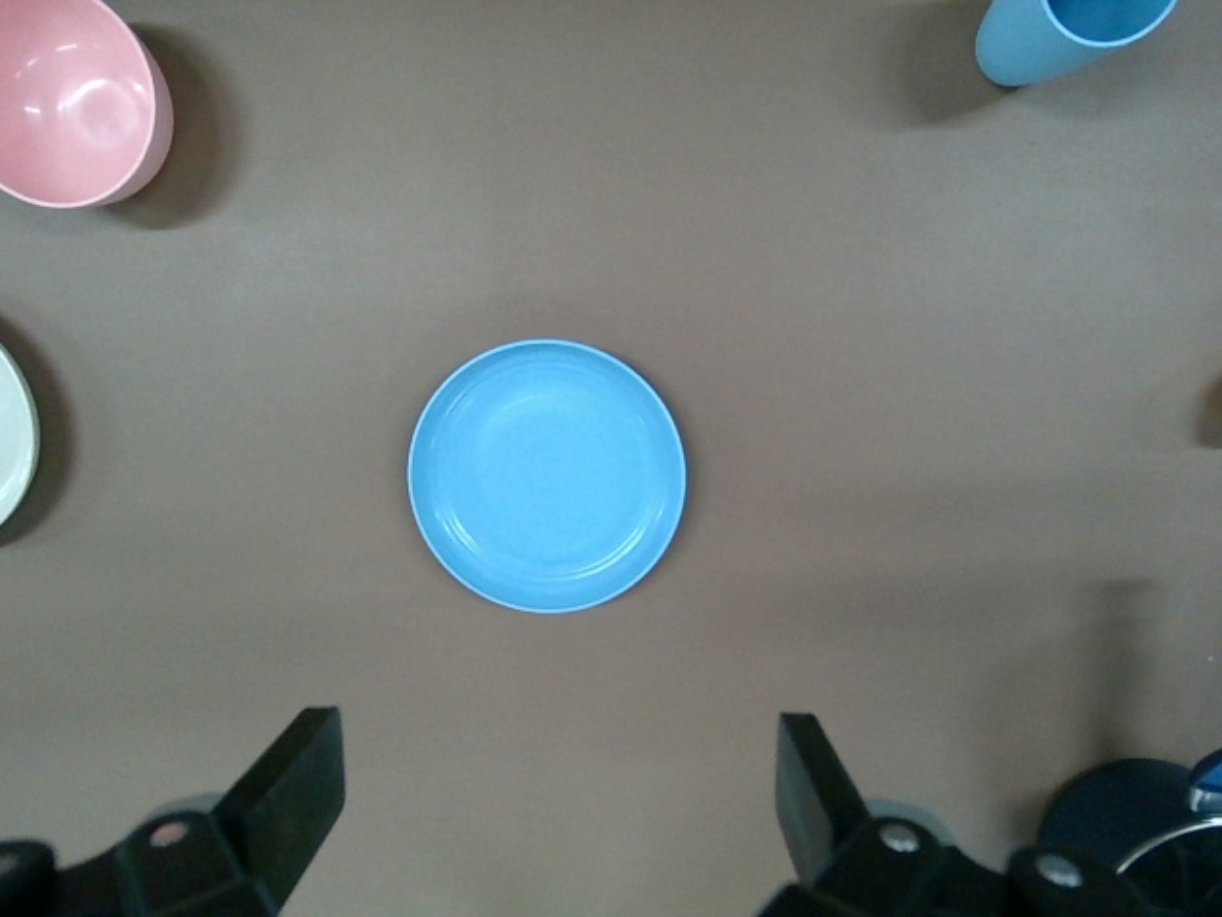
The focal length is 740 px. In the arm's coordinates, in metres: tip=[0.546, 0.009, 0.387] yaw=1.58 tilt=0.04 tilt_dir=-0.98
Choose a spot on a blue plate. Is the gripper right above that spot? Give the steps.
Blue plate: at (545, 459)
Spot straight below the gripper: (614, 469)
Offset right in the image ≈ -0.052 m
Offset up in the image ≈ 0.008 m
Image right, in the arm's axes = (cos(yaw), sin(yaw)) = (cos(1.58), sin(1.58)) = (-0.009, 1.000)
Image up, in the arm's axes = (-sin(yaw), cos(yaw)) = (-1.000, -0.009)
Move = offset right * image right + offset up * image up = -0.052 * (-0.009, 1.000) + 0.008 * (-1.000, -0.009) = (-0.008, -0.052) m
New position = tip + move = (0.546, 0.009) + (-0.008, -0.052) = (0.538, -0.043) m
Distance to move = sqrt((-0.008)^2 + (-0.052)^2) = 0.053 m
Lined up (within 0.02 m)? 0.053 >= 0.02, so no
